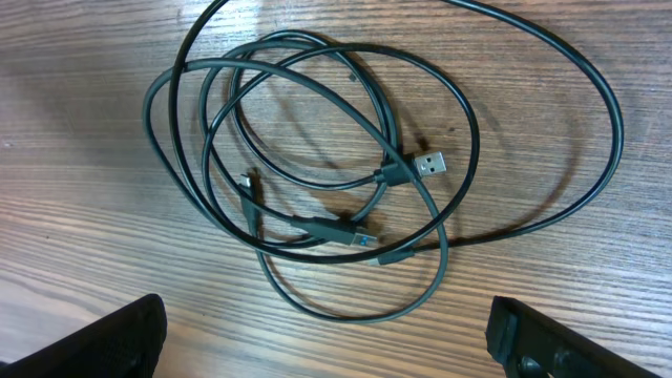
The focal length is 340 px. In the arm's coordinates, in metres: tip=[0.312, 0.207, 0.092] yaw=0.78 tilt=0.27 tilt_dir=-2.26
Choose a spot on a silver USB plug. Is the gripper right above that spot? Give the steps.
Silver USB plug: pixel (429, 166)
Where the gripper would land: (381, 179)
Gap right in the picture ≈ 0.023 m
Gap up in the picture ≈ 0.011 m
Picture right, in the arm's axes = (cos(yaw), sin(yaw)) = (cos(0.78), sin(0.78)) = (0.711, 0.703)
Picture up, in the arm's axes = (-sin(yaw), cos(yaw)) = (-0.703, 0.711)
Move = gap right · picture right + gap up · picture up = 0.023 · (0.711, 0.703) + 0.011 · (-0.703, 0.711) = (0.009, 0.024) m
New position = tip + move = (0.312, 0.207) + (0.009, 0.024) = (0.321, 0.231) m
Distance to move = √(0.009² + 0.024²) = 0.026 m
Lined up (within 0.02 m)? 0.026 ≥ 0.02, so no
